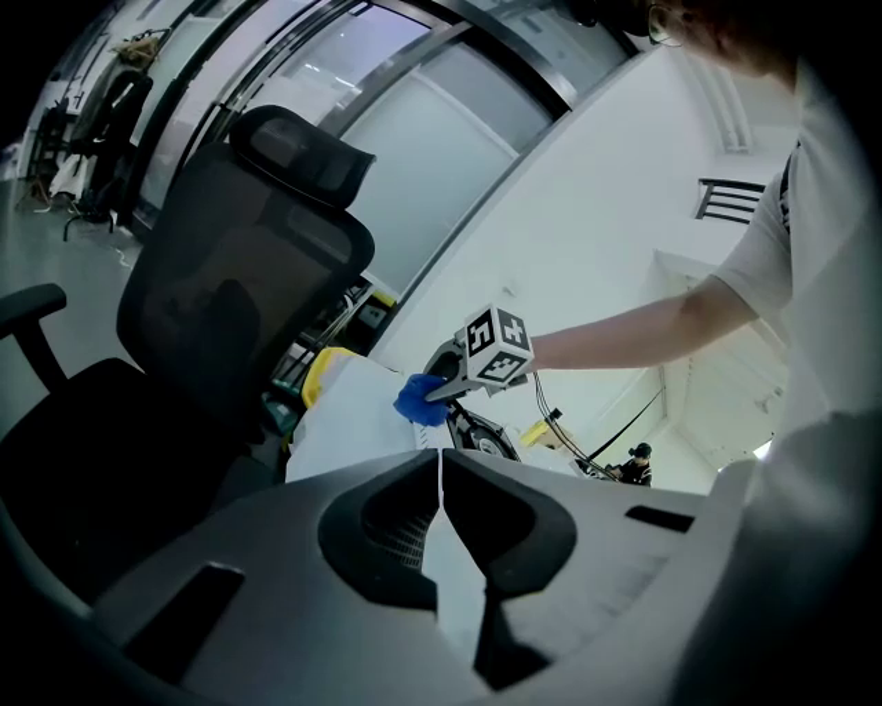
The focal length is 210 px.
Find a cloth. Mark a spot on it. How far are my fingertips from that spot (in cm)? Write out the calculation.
Where the fingertips would meet: pixel (452, 446), depth: about 11.0 cm
Cloth: pixel (415, 401), depth: about 35.4 cm
Ahead = object depth - fingertip depth = 35.4 - 11.0 = 24.4 cm
Right of the fingertips: about -4.7 cm
Down from the fingertips: about 3.6 cm
Distance = sqrt(ahead^2 + right^2 + down^2) = sqrt(24.4^2 + (-4.7)^2 + 3.6^2) = 25.1 cm
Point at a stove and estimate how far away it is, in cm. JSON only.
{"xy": [474, 433], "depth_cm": 38.6}
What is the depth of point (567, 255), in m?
1.043
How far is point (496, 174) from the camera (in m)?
1.056
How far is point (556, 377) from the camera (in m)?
1.452
